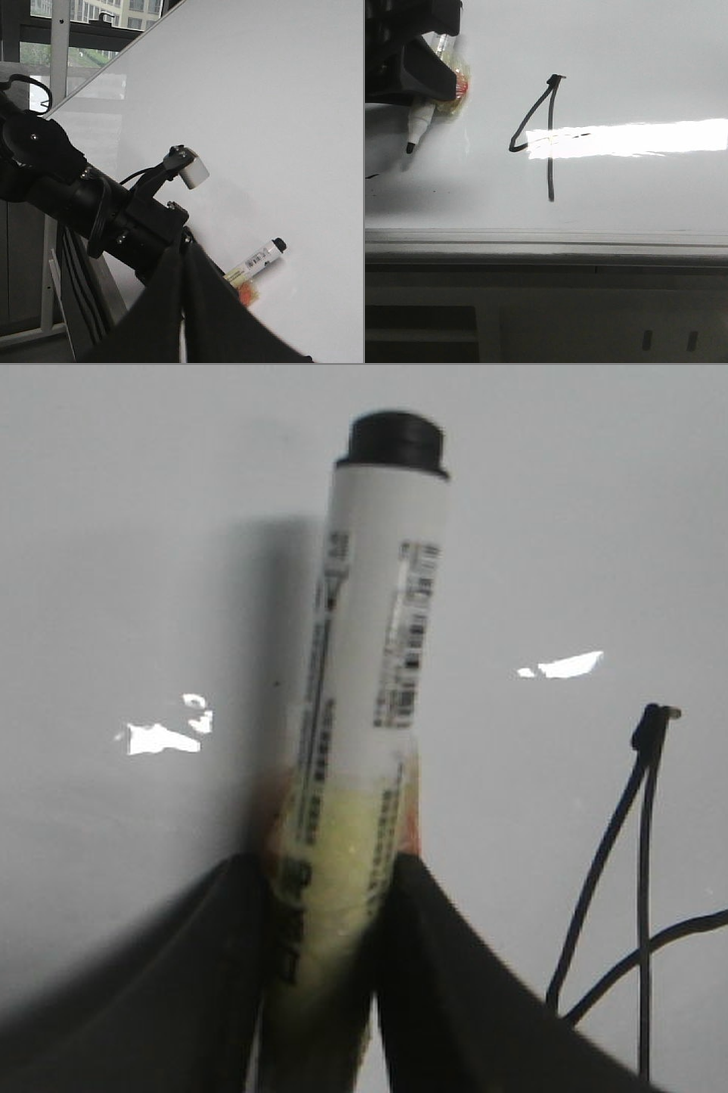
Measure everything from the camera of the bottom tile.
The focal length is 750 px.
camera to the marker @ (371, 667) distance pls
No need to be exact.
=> About 95mm.
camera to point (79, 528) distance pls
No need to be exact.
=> About 109mm.
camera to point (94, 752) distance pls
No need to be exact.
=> About 115mm.
